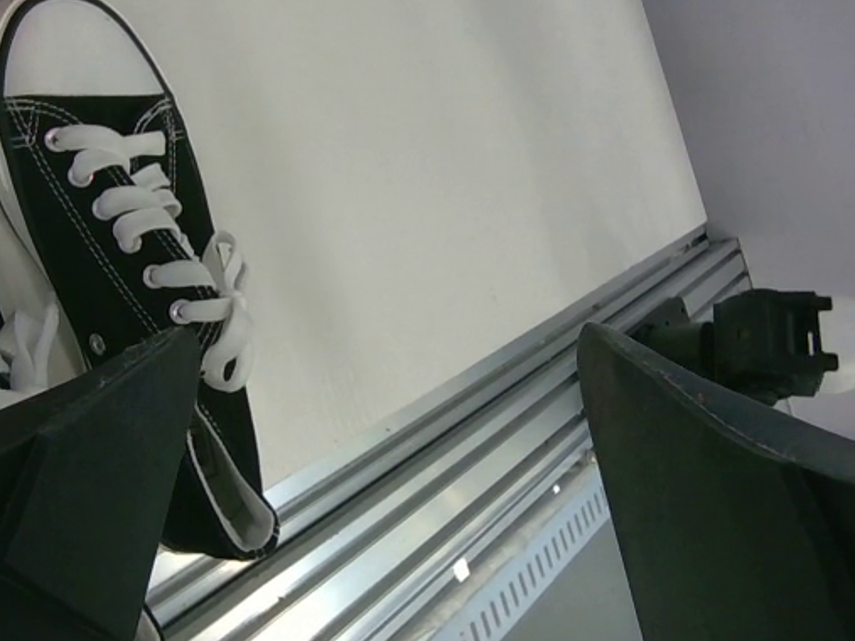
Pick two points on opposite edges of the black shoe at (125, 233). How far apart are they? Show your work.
Real span ~ 24.1 cm
Endpoints: (12, 0), (276, 541)
Span in pixels = sqrt((276 - 12)**2 + (541 - 0)**2) = 602 px
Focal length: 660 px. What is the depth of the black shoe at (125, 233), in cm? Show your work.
Depth = focal length * real span / span in pixels = 660 * 24.1 / 602 = 26.4 cm
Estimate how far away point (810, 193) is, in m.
0.75
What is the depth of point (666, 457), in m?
0.10
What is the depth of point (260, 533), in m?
0.25
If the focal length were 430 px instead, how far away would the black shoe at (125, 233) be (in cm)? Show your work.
Depth = focal length * real span / span in pixels = 430 * 24.1 / 602 = 17.2 cm
